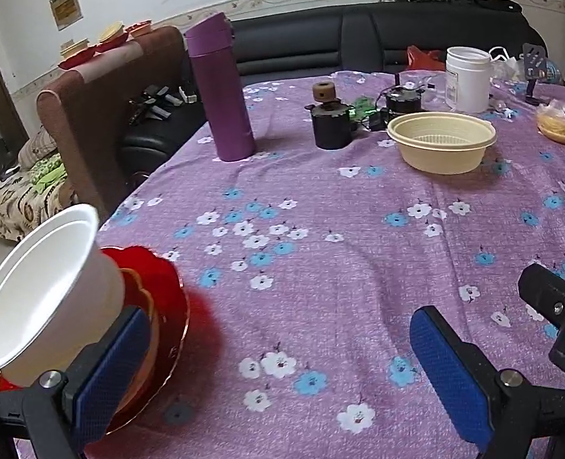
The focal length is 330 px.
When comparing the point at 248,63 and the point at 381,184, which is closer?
the point at 381,184

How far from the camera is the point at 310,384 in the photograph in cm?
22.7

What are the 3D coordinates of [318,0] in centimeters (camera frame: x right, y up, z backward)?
(19.4, 120.9, -142.6)

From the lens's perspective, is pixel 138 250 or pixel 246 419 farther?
pixel 138 250

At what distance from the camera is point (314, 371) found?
23.5 centimetres

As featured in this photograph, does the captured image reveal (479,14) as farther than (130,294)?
Yes

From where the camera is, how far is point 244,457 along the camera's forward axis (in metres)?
0.188

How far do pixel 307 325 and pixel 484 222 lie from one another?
220 millimetres

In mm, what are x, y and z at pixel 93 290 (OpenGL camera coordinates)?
(-115, -38, -174)

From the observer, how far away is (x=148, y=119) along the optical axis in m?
1.374

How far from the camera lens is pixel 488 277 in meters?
0.261

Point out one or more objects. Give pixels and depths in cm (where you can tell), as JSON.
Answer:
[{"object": "black grinder", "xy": [330, 119], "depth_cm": 44.5}, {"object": "white bowl", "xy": [37, 282], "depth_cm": 23.0}, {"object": "cream bowl", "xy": [441, 141]}, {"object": "purple flask", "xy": [221, 87], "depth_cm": 43.0}, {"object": "white jar", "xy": [468, 79], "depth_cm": 45.2}]

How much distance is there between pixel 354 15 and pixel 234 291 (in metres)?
1.505

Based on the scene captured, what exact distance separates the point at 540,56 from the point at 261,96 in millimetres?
621

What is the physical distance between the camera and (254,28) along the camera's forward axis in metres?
1.440

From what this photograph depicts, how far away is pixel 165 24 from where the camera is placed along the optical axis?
1.660 metres

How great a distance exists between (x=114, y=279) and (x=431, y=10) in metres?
1.656

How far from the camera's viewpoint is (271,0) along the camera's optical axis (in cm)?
147.5
